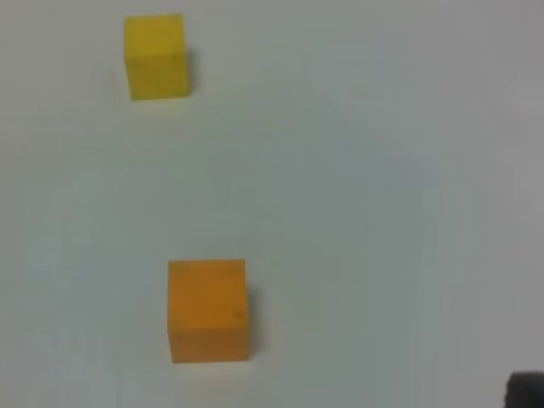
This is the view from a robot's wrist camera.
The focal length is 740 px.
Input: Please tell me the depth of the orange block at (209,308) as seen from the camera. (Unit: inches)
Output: 14.5
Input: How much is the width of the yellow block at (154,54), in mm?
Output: 41
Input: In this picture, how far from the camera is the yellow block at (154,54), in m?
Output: 0.488
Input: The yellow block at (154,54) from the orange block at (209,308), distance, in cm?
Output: 19.8
